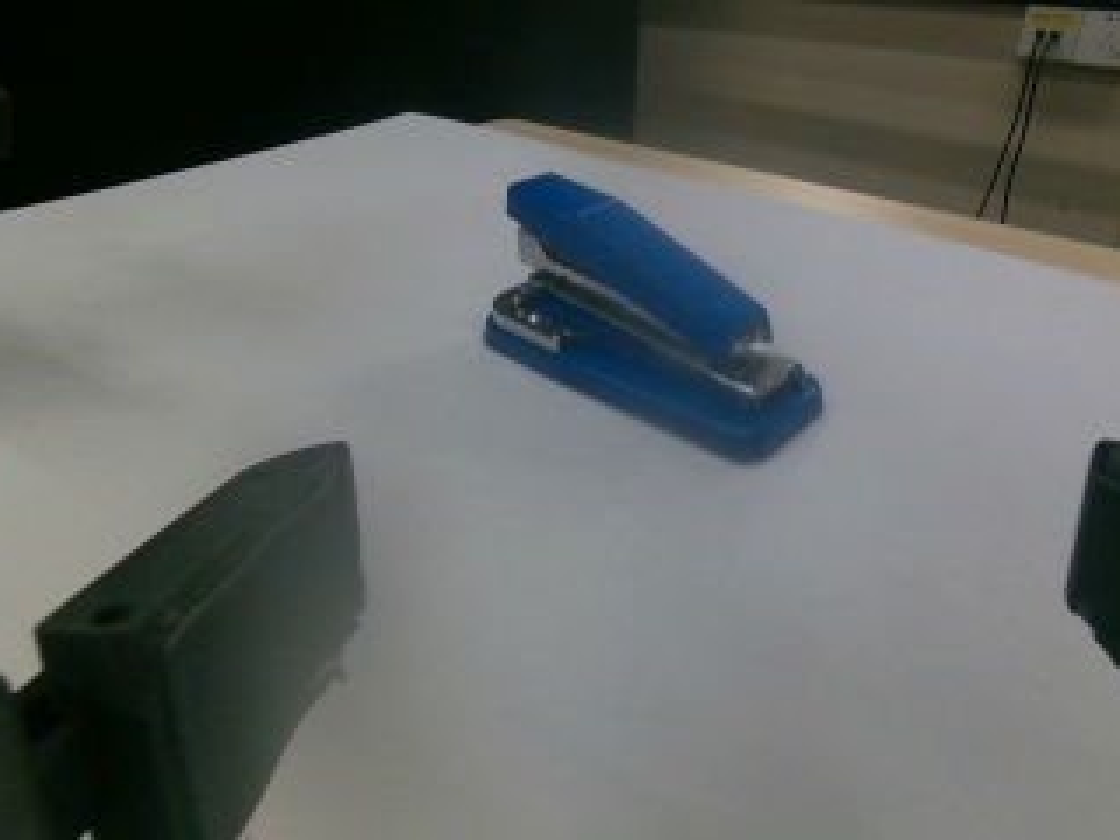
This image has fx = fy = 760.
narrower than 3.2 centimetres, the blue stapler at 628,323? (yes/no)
no
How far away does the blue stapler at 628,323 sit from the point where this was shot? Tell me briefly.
It's about 26.9 centimetres away.
